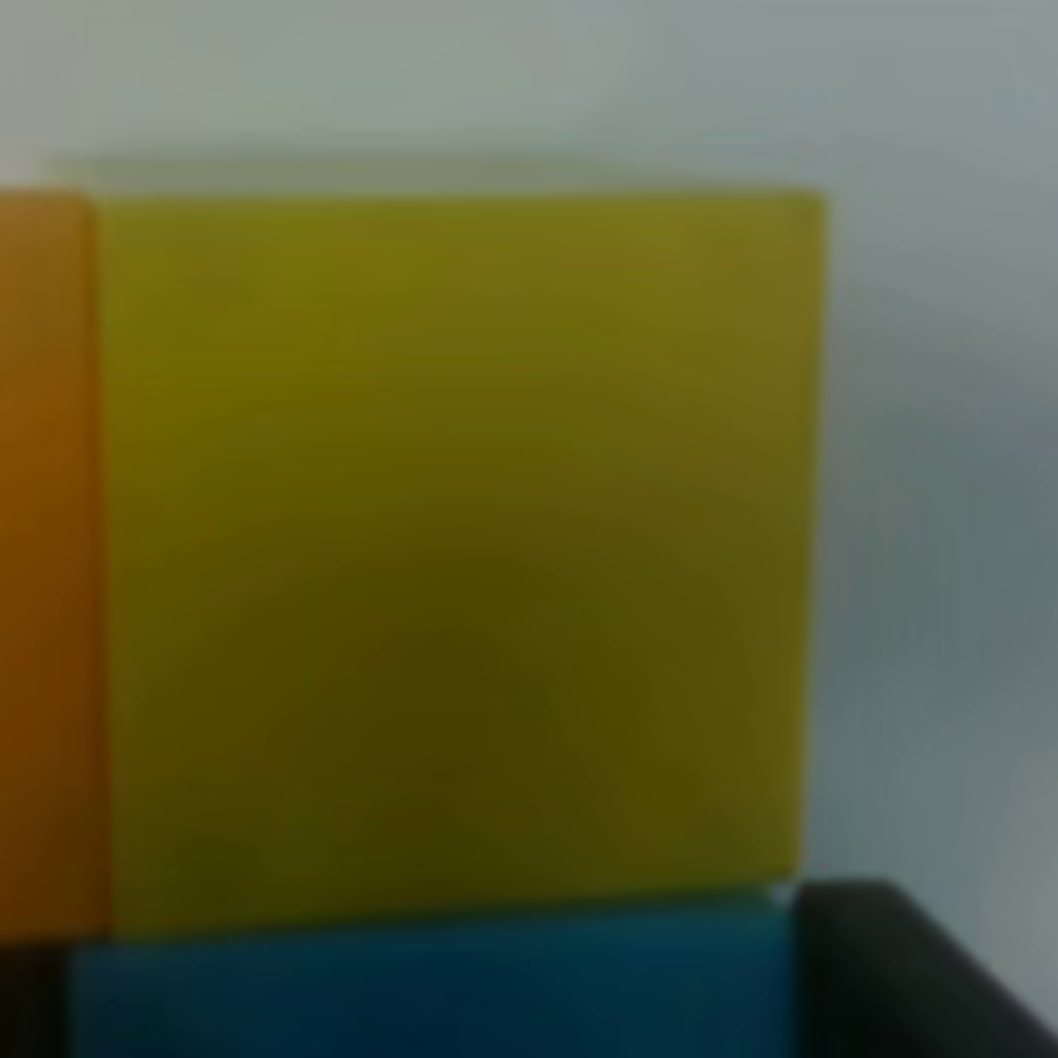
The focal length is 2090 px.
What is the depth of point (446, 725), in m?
0.114
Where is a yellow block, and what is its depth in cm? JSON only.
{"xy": [463, 460], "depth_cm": 11.2}
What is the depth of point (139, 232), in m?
0.107
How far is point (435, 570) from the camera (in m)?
0.112
